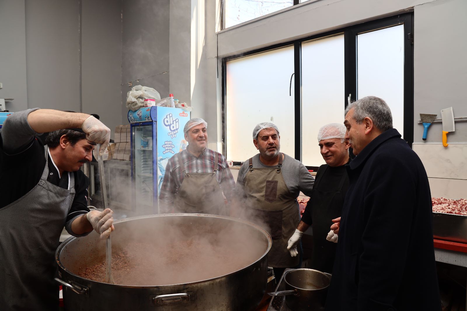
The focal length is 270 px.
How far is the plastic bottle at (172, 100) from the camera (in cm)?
453.9
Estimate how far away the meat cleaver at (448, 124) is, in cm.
268.6
